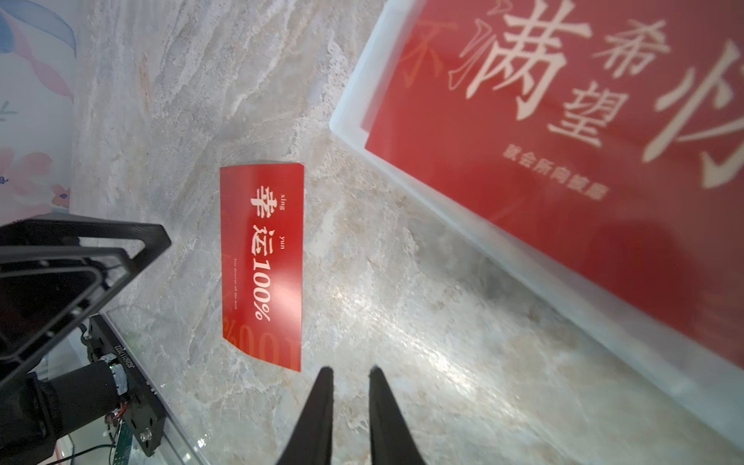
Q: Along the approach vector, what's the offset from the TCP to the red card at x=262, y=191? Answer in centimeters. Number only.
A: 12.9
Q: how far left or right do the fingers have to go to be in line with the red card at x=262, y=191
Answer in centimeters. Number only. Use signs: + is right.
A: -7.3
